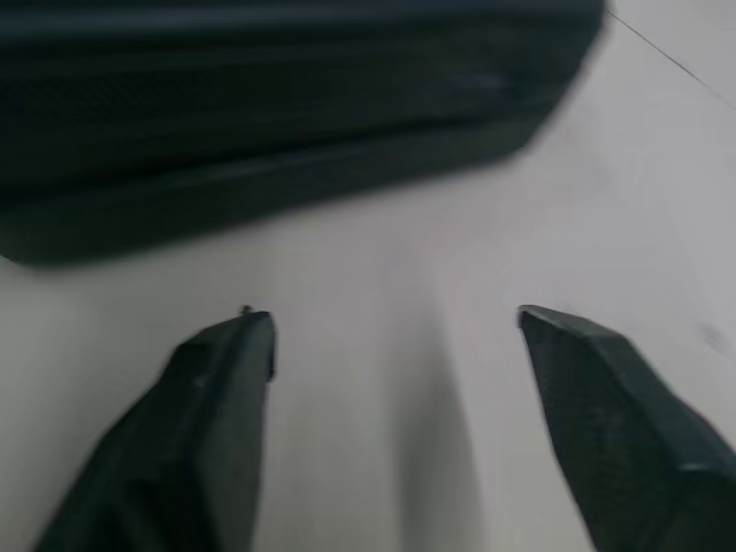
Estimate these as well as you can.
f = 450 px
The picture puts the spot at (337, 451) at a depth of 99 millimetres.
The camera sees the spot at (46, 259) at a depth of 109 millimetres.
In the depth comparison of the spot at (524, 156) and the spot at (604, 377), the closer one is the spot at (604, 377).
From the viewpoint of this photo, the spot at (255, 503) is 77 millimetres away.
